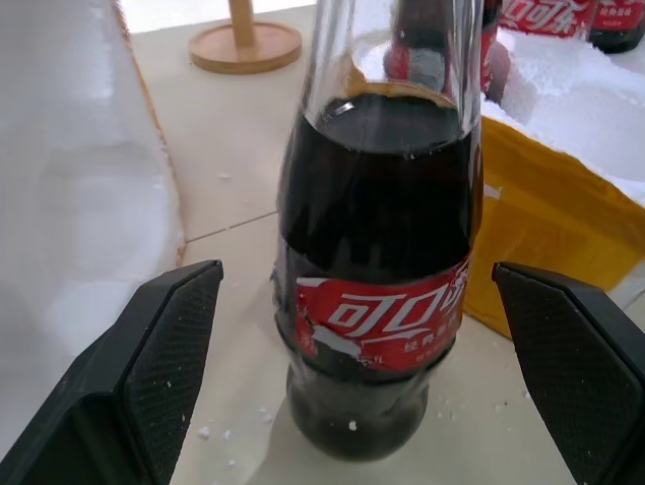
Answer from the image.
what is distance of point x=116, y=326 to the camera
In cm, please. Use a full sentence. The camera sees point x=116, y=326 at a depth of 7 centimetres.
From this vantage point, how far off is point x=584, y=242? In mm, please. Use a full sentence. Point x=584, y=242 appears at a camera distance of 133 millimetres.
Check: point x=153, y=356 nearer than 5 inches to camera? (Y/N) Y
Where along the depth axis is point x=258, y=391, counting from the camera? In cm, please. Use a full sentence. Point x=258, y=391 is at a depth of 18 centimetres.
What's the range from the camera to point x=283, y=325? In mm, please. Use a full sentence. Measured from the camera, point x=283, y=325 is 117 millimetres away.
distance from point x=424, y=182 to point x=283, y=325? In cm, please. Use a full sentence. A string stretched from point x=424, y=182 to point x=283, y=325 would measure 6 centimetres.
